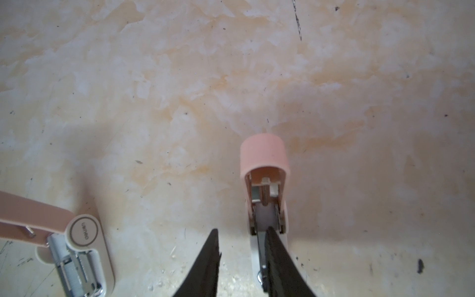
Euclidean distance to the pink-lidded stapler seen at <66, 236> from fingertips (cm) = 12.9
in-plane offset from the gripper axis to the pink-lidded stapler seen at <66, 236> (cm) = 12.5 left / 2.2 down
